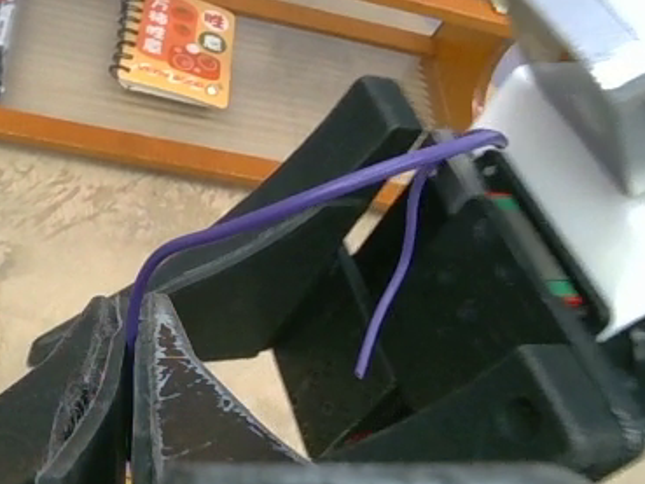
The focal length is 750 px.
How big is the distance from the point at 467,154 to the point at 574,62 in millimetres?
54

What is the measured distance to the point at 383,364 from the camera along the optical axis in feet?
0.640

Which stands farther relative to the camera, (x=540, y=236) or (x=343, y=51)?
(x=343, y=51)

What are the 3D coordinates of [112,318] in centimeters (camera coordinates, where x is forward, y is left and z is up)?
(12.2, 3.5, -1.3)

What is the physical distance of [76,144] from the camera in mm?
456

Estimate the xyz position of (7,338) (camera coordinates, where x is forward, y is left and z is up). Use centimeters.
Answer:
(39.7, 17.4, -5.4)

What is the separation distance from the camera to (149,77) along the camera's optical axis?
0.500 metres

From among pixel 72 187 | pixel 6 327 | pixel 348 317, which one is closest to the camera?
pixel 348 317

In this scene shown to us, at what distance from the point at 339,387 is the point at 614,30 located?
0.371 ft

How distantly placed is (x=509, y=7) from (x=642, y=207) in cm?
4.6

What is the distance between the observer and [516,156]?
0.181 m

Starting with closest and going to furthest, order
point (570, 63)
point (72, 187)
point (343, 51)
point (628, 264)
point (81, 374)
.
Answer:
1. point (81, 374)
2. point (570, 63)
3. point (628, 264)
4. point (72, 187)
5. point (343, 51)

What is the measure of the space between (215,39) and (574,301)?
43.6 cm

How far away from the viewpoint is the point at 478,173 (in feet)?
0.611

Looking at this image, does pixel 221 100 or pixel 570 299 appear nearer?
pixel 570 299

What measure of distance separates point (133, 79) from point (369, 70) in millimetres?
221

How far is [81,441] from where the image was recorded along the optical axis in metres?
0.075

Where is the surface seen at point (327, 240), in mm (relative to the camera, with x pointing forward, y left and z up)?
(197, -1, 1)

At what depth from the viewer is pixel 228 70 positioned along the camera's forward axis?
1.763 feet

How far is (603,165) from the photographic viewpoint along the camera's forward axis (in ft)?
0.530

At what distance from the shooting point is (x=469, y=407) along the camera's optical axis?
0.503 feet

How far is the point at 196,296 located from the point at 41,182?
0.998ft

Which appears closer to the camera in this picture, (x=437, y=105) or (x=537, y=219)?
(x=537, y=219)
